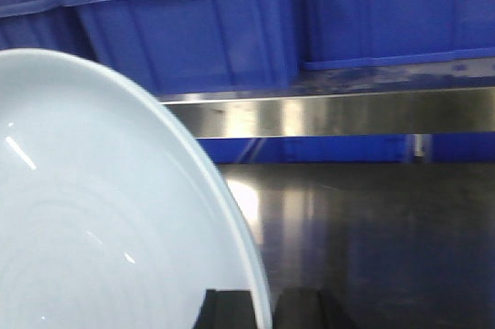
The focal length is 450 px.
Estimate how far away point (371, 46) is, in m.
0.729
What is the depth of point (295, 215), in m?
0.548
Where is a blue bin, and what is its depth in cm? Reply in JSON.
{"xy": [175, 43], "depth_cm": 71.8}
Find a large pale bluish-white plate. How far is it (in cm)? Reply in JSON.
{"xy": [108, 223], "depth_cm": 15.2}
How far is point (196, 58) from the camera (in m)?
0.720
